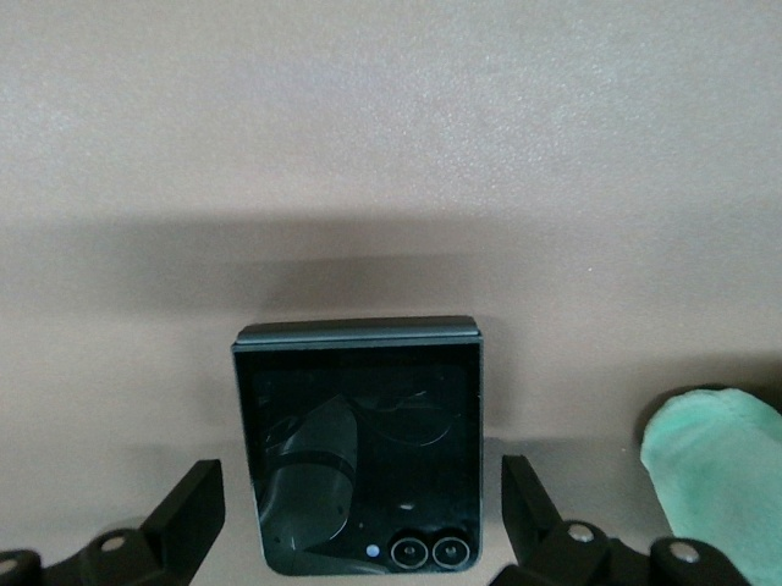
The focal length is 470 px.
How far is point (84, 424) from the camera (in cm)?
15.3
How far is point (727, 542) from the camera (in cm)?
10.9
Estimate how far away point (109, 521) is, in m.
0.161
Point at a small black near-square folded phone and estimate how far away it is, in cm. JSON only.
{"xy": [361, 446], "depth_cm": 13.4}
